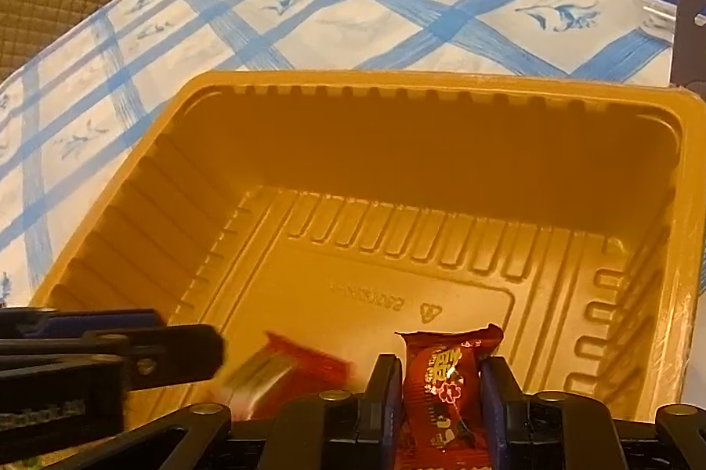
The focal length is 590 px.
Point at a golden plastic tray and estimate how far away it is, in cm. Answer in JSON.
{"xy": [339, 213], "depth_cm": 30.3}
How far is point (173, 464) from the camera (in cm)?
6.9
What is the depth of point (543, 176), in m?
0.247
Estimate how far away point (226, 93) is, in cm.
29.7
